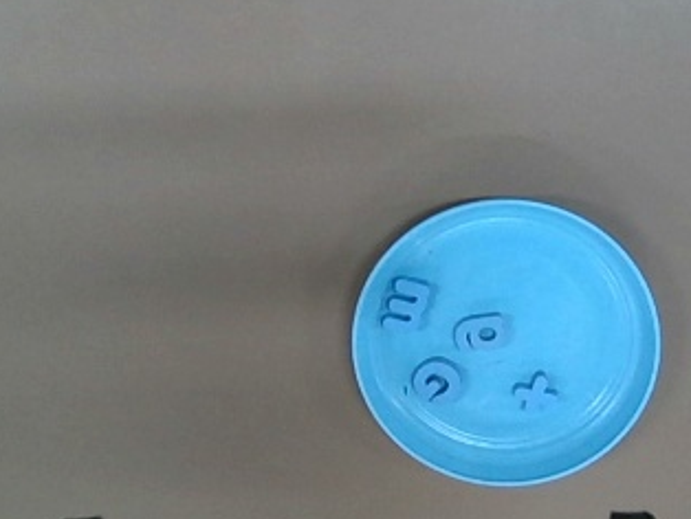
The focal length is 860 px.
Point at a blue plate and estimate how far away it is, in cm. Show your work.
Location: (505, 330)
Edges: (353, 343), (659, 343)
Span in the image = 659 − 353 = 306 px
Physical span ≈ 19.6 cm
Distance = focal length × physical span / span in the image = 860 × 19.6 / 306 = 55.1 cm
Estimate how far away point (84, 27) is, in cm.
54.2
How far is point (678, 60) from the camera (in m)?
0.520
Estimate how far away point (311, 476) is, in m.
0.608
